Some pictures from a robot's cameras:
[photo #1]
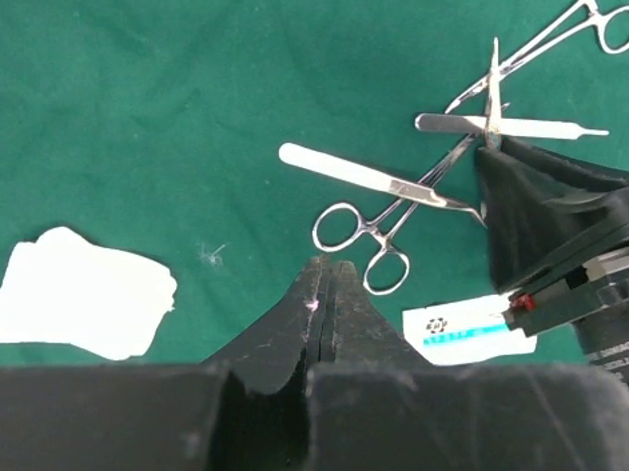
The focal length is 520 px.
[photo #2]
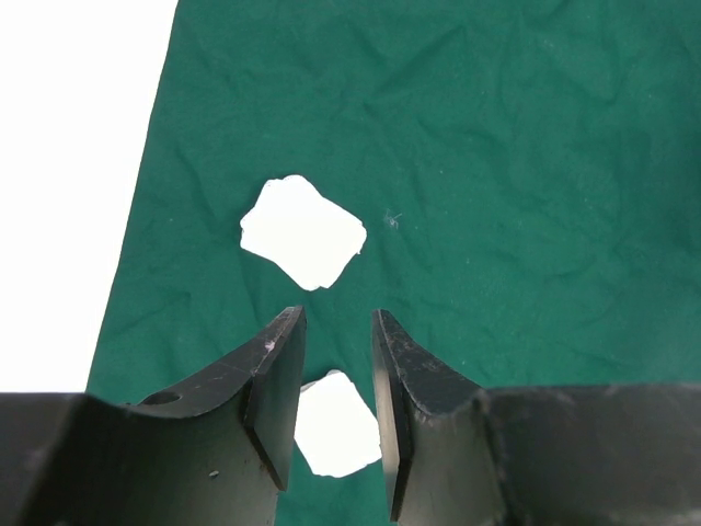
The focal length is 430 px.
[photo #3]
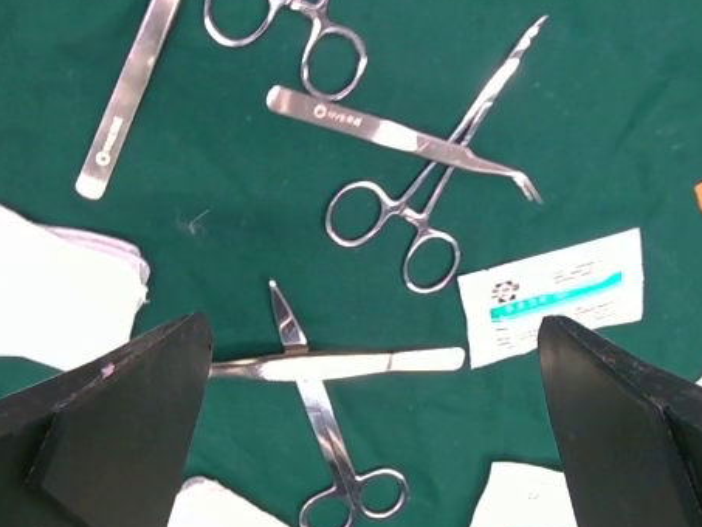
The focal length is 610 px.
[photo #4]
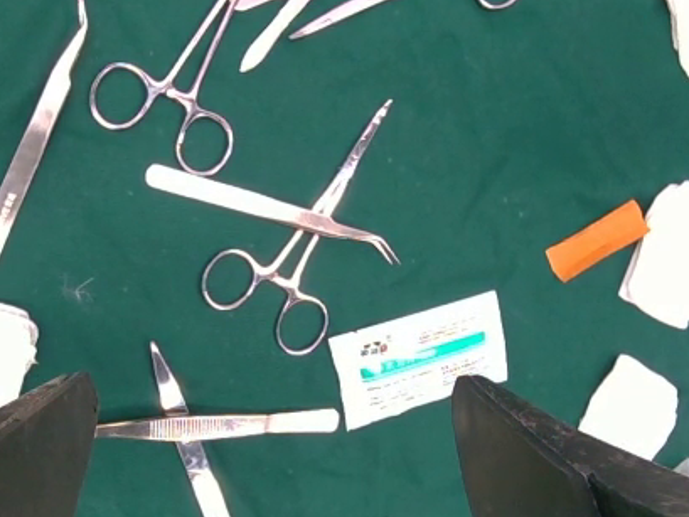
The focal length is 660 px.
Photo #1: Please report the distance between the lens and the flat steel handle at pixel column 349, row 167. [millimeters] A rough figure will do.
266 millimetres
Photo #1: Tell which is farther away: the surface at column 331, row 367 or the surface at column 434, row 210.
the surface at column 434, row 210
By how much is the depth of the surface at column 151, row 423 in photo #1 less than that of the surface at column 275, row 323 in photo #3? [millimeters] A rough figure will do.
230 millimetres
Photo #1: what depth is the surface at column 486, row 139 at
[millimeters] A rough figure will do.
274 millimetres
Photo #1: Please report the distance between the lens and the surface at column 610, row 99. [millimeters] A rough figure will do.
283 millimetres
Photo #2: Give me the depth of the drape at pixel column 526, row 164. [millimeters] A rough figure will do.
298 millimetres
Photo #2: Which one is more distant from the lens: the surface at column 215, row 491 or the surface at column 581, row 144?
the surface at column 581, row 144
